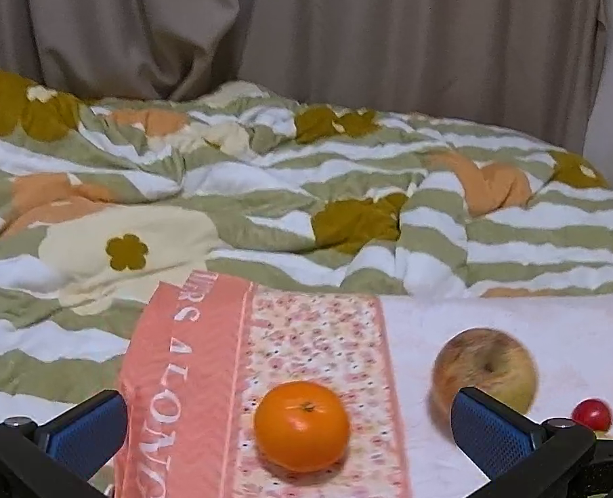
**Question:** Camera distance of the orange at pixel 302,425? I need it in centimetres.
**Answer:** 27.7 cm

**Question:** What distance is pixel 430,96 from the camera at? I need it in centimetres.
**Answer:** 148.2 cm

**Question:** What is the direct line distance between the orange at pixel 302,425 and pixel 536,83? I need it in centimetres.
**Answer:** 152.6 cm

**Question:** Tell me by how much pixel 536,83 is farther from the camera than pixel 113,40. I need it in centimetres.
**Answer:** 24.0 cm

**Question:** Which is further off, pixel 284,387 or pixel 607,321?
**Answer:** pixel 607,321

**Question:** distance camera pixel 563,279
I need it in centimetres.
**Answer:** 74.1 cm

